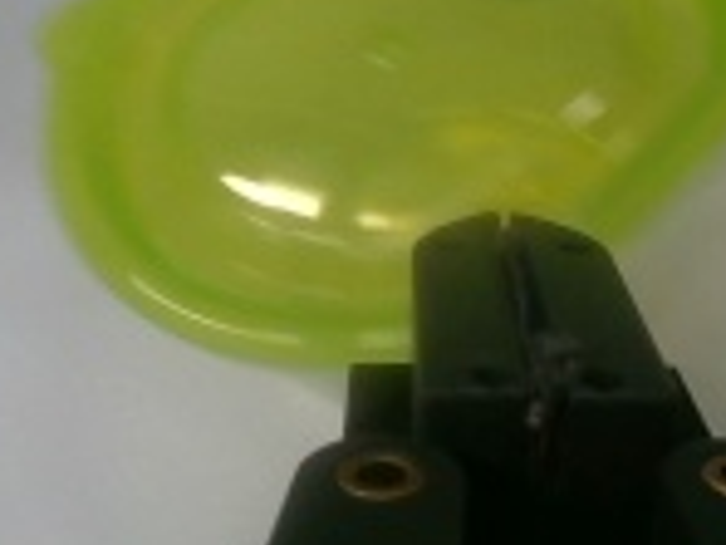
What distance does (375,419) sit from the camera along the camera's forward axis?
0.09m

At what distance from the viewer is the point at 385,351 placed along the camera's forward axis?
0.11 meters

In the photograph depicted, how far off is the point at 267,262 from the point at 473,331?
54mm

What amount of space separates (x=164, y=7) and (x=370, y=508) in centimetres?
12.4

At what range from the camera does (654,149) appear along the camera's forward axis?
0.12 meters

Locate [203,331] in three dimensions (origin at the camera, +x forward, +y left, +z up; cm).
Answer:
(13.5, 2.0, -0.7)

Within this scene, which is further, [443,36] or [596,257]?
[443,36]

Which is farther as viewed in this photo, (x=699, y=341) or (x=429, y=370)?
(x=699, y=341)

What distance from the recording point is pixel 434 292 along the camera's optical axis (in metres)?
0.09

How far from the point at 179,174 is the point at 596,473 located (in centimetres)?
9.4

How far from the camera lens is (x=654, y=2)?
0.483 feet

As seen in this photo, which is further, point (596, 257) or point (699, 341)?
point (699, 341)

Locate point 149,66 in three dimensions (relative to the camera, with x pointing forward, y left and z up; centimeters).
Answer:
(16.8, 3.3, 3.2)

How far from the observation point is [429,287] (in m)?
0.09

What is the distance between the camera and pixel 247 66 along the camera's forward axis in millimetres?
165

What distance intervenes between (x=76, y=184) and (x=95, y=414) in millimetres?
68

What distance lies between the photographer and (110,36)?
172 mm

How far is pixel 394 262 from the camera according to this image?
0.422 ft

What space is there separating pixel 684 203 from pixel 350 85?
0.07m

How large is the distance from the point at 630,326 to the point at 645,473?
0.01 metres

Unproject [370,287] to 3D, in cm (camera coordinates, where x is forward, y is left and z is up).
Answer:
(12.6, -0.1, -0.2)
